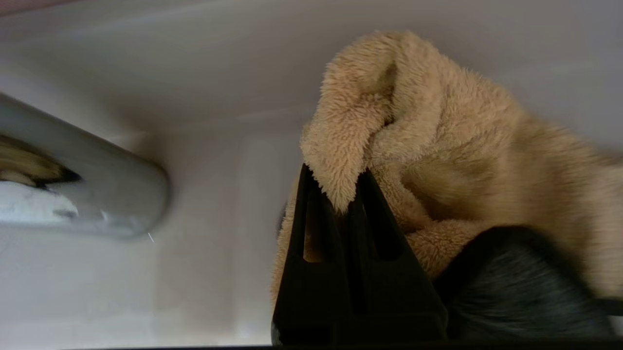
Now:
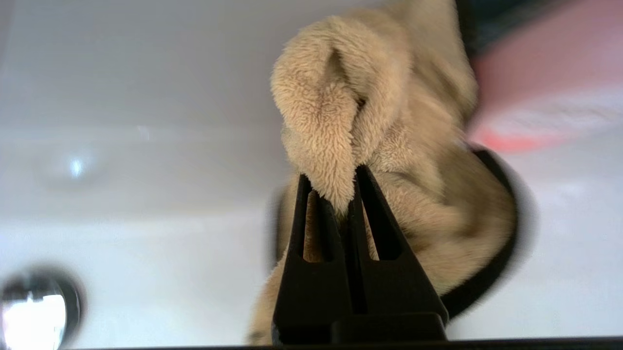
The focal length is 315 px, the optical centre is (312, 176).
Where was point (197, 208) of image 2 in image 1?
out of view
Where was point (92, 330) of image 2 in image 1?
out of view
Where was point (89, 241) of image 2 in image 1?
out of view
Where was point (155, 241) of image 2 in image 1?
out of view
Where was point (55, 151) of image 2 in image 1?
[239, 299]
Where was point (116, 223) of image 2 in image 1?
out of view
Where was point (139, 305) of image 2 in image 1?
out of view
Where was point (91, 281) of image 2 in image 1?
out of view
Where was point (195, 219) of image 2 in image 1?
out of view
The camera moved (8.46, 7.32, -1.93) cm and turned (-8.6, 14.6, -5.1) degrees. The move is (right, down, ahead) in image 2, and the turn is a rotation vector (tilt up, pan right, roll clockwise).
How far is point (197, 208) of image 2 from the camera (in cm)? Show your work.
Same point in image 1: out of view, so can't triangulate
Depth ~ 26.2 cm
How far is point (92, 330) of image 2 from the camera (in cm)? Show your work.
Same point in image 1: out of view, so can't triangulate
Depth ~ 24.8 cm
